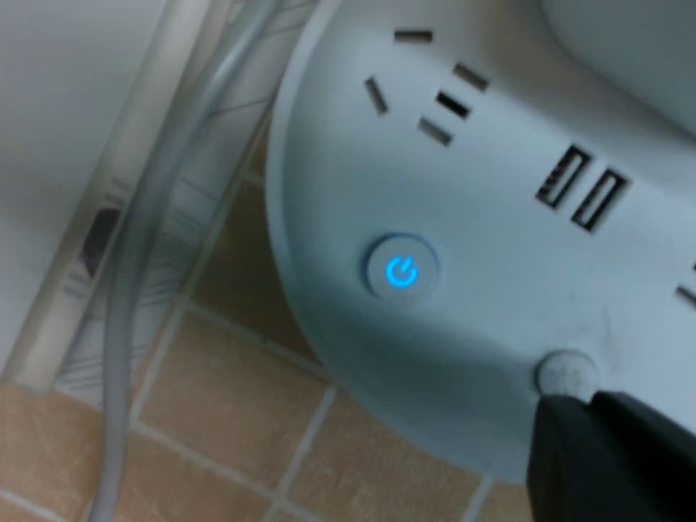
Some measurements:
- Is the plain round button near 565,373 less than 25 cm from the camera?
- Yes.
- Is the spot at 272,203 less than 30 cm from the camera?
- Yes.
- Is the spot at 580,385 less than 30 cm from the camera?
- Yes.
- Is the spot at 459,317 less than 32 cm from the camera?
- Yes.
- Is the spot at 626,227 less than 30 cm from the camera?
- Yes.
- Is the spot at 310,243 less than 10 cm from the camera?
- No.
